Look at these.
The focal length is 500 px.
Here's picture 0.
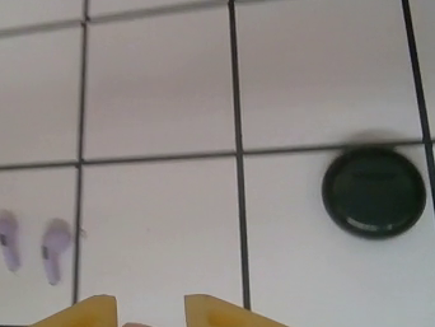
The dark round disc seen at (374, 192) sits 26.5 cm from the camera.
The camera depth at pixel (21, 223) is 30.7 cm.
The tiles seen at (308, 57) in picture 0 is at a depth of 30.6 cm.
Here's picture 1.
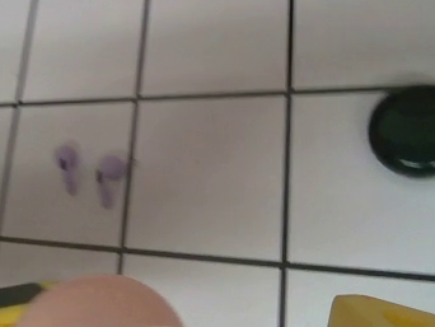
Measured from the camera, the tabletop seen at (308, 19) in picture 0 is 31.1 cm away.
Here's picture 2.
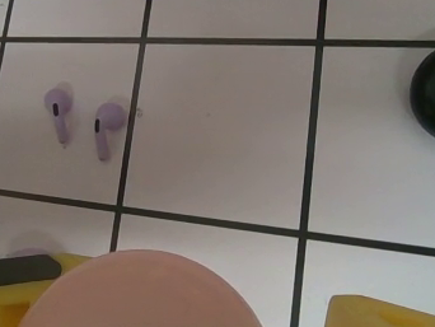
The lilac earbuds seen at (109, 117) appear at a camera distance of 28.2 cm.
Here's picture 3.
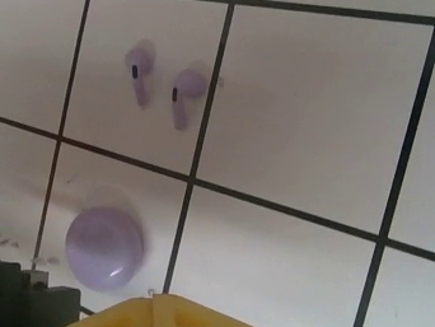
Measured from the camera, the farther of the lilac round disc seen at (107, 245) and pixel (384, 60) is the lilac round disc seen at (107, 245).
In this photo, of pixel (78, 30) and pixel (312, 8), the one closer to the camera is pixel (312, 8).
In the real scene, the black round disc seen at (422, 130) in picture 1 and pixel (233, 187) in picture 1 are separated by 10.5 cm, point to point.
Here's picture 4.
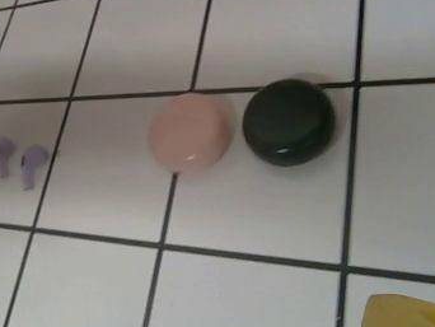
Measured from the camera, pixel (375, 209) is 25.8 cm away.
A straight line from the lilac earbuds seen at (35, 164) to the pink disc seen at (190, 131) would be 12.8 cm long.
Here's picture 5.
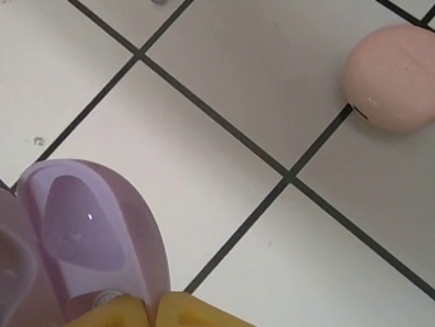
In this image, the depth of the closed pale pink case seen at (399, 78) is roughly 23.5 cm.
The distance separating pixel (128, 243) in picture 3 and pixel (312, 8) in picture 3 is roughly 15.8 cm.
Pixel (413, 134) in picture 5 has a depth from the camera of 25.0 cm.
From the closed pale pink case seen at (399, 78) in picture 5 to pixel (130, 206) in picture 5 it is 18.5 cm.
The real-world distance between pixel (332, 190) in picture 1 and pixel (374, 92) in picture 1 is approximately 6.0 cm.
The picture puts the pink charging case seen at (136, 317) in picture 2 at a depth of 8.8 cm.
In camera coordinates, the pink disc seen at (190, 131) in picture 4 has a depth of 28.9 cm.
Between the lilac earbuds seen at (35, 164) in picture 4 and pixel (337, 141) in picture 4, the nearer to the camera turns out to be pixel (337, 141) in picture 4.
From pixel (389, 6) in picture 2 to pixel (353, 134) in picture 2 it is 7.0 cm.
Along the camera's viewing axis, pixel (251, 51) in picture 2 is 27.9 cm out.
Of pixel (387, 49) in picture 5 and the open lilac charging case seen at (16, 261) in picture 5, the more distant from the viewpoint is pixel (387, 49) in picture 5.
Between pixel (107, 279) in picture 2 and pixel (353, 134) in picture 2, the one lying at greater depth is pixel (353, 134) in picture 2.
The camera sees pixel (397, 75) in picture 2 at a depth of 26.3 cm.
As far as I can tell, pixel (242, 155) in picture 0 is 29.8 cm from the camera.
